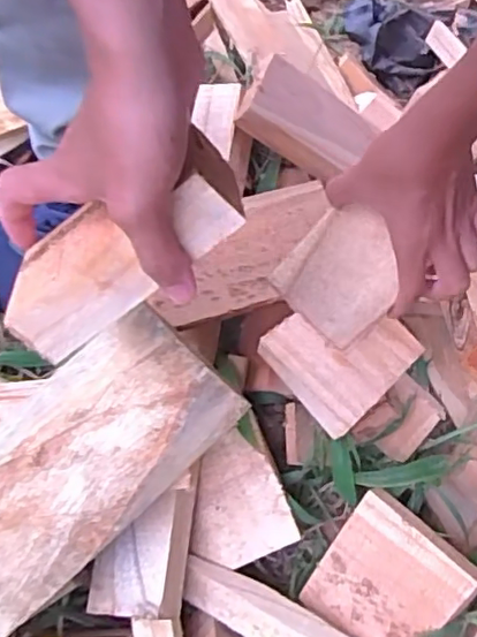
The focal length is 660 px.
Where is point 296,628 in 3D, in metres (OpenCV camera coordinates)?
(0.050, 0.253, 0.544)

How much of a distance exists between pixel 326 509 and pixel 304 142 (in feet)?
1.271

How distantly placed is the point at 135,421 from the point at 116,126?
0.238 metres

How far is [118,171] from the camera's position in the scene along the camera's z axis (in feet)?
1.068

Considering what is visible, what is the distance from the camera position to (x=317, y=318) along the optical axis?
1.735ft

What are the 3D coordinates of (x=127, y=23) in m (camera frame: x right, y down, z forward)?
(-0.047, -0.129, 0.298)

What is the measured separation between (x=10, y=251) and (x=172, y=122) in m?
0.393

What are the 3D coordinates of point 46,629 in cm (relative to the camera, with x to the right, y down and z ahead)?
(-14.9, 24.8, 56.0)

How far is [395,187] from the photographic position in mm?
462

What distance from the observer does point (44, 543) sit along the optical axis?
496 millimetres

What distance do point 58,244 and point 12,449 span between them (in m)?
0.162

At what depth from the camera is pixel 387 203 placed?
47.1 centimetres

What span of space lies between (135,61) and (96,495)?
313mm

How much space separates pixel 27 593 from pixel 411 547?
298 millimetres

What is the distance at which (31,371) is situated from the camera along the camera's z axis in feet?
2.136

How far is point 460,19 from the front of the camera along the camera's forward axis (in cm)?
90.4

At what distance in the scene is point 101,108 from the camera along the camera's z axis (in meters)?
0.323

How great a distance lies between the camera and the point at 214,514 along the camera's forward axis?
584 millimetres
